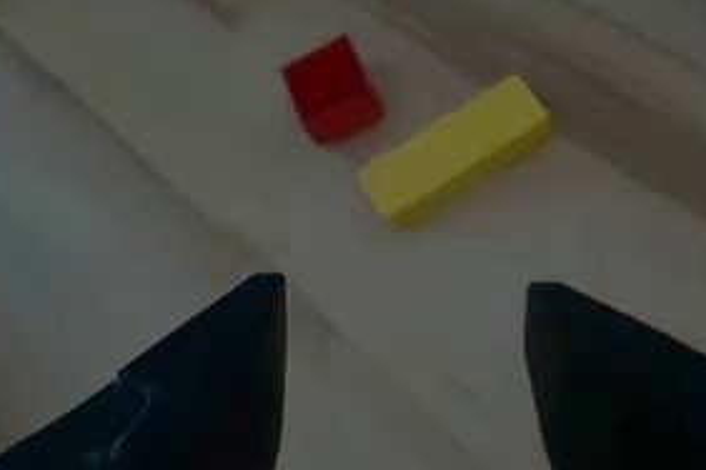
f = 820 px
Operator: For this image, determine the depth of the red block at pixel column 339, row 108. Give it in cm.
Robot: 32.4 centimetres
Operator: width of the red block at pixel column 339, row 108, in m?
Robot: 0.031 metres
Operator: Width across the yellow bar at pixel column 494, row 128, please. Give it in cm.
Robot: 2.8 centimetres
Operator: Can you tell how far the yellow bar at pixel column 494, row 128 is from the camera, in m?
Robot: 0.306 metres
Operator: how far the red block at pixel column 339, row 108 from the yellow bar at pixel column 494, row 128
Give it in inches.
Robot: 2.4 inches
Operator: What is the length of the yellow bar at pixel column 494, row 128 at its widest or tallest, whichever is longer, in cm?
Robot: 7.2 centimetres
